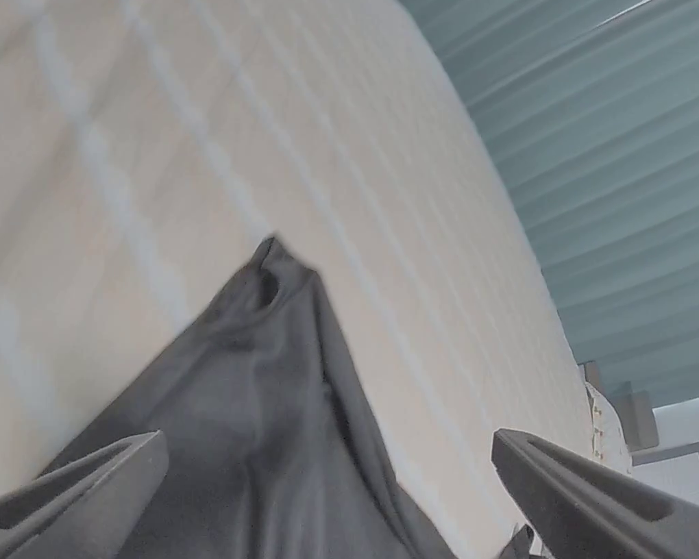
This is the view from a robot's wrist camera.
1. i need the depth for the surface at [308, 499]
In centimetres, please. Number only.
17.0
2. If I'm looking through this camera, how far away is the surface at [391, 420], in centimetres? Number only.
26.9
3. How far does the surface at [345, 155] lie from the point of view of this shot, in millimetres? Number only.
337
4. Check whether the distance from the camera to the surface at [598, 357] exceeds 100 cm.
Yes.
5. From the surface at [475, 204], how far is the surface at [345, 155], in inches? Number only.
16.5
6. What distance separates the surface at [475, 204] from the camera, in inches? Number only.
26.5
